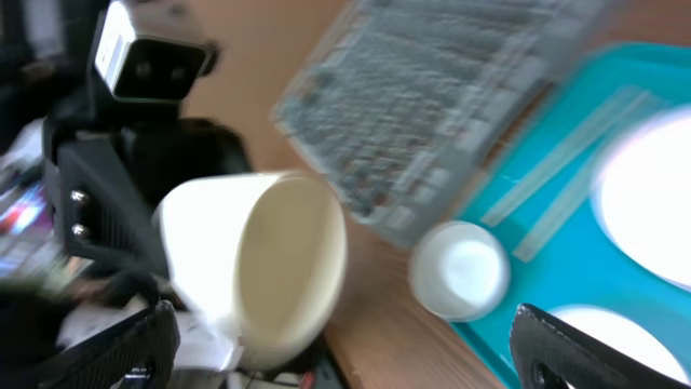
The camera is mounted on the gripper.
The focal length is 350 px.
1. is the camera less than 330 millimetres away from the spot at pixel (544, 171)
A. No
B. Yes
A.
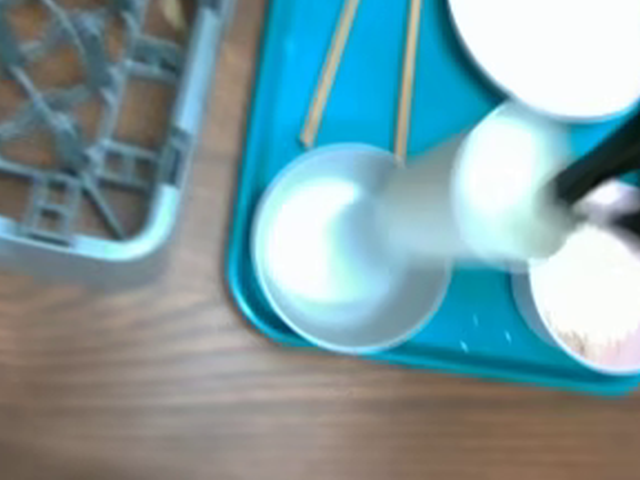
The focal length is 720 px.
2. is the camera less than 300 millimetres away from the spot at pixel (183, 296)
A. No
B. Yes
A.
